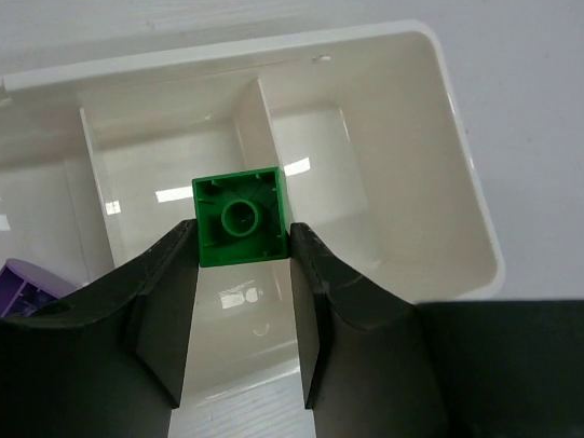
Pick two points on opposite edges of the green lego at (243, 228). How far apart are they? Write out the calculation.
Actual size ≈ 3.2 cm
Edge pixels: (237, 172), (247, 261)
Apparent size = √((247 - 237)² + (261 - 172)²) = 90 px
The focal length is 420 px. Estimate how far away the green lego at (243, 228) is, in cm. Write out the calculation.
Depth = focal length × actual size / apparent size = 420 × 3.2 / 90 = 14.9 cm
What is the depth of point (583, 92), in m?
0.365
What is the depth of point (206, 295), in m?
0.256
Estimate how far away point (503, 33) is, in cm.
34.9
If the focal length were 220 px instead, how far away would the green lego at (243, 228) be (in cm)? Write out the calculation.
Depth = focal length × actual size / apparent size = 220 × 3.2 / 90 = 7.8 cm
